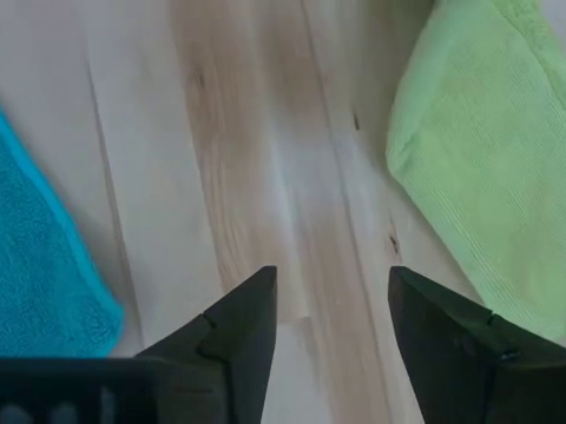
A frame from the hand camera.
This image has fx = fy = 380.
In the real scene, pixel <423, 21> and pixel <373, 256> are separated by 0.151 m, point to point.
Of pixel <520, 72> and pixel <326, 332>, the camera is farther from pixel <520, 72>.
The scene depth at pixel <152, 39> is 0.203 m.
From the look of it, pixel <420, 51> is 0.233 m from the camera.
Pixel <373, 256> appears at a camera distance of 0.218 m.
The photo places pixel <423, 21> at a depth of 0.235 m.
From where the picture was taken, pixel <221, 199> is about 0.204 m away.
